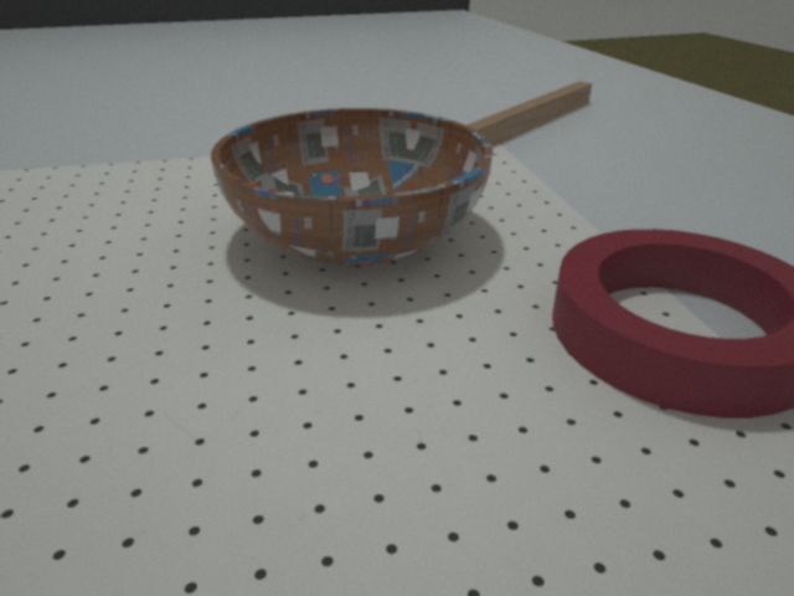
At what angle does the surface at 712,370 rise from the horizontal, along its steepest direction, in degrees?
90
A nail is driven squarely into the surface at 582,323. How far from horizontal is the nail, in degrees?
0
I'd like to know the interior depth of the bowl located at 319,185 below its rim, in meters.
0.049
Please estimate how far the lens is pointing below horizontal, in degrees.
32
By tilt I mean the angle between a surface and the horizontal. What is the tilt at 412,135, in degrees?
76
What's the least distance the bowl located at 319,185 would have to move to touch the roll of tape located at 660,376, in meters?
0.051
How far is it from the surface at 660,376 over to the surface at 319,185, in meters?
0.233
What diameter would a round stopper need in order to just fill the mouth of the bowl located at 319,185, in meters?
0.137
